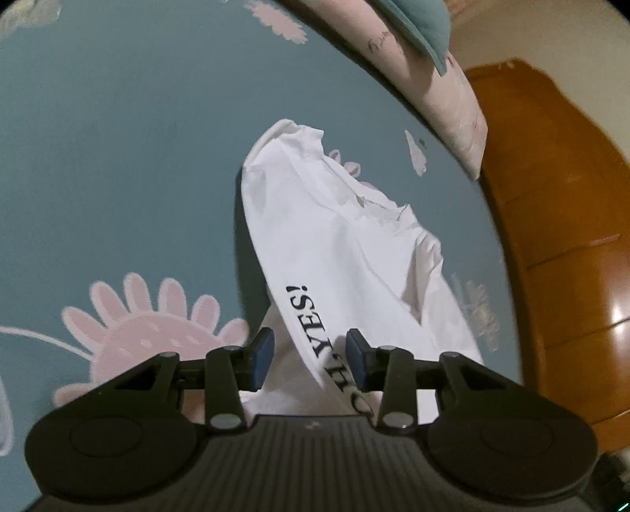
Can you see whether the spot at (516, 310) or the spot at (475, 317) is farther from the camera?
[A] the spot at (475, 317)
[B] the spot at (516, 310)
[B]
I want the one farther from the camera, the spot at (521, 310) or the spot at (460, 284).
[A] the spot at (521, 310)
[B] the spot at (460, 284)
[A]
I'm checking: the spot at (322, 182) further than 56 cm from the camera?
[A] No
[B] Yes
[A]
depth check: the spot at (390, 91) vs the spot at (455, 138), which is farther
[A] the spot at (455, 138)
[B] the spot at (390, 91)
[A]
